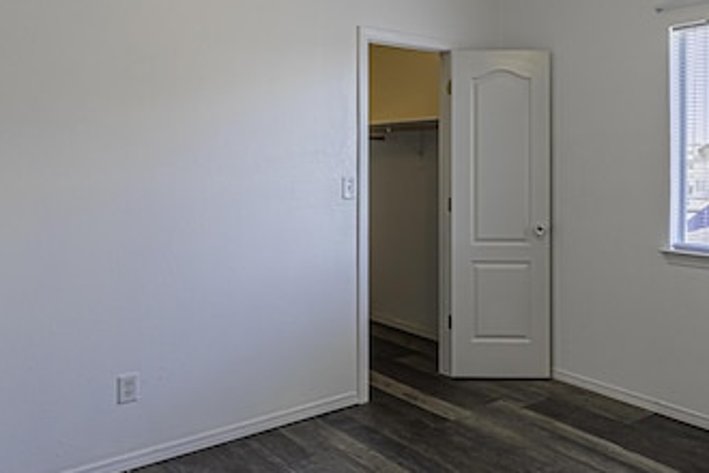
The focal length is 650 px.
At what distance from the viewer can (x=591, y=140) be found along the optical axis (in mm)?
3597

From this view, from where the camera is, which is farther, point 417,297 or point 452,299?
point 417,297

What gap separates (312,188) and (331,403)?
1.18 metres

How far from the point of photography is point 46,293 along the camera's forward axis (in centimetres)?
301

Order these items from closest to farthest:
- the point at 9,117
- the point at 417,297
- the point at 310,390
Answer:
the point at 9,117 < the point at 310,390 < the point at 417,297

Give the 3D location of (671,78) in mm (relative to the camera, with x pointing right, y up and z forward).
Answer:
(1674, 830, 3119)

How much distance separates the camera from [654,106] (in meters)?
3.22

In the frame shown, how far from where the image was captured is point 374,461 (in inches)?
123

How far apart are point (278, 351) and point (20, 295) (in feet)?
3.89

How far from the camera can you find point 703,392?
313cm

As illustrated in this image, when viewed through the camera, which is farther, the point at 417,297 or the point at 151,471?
the point at 417,297

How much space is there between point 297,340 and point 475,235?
123 cm

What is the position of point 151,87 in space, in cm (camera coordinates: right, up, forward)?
(-89, 69, 313)

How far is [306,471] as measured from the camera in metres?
3.09

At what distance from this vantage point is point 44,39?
9.47 ft

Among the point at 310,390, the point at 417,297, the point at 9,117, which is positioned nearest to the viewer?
the point at 9,117

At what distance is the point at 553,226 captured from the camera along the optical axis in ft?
12.8

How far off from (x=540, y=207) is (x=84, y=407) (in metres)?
2.53

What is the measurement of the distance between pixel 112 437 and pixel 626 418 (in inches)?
96.5

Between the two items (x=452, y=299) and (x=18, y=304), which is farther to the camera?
(x=452, y=299)

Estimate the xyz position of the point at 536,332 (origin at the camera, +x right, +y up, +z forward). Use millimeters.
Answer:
(1141, -595, 3992)

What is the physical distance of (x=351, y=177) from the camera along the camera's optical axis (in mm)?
3744

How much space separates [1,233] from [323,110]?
154 cm
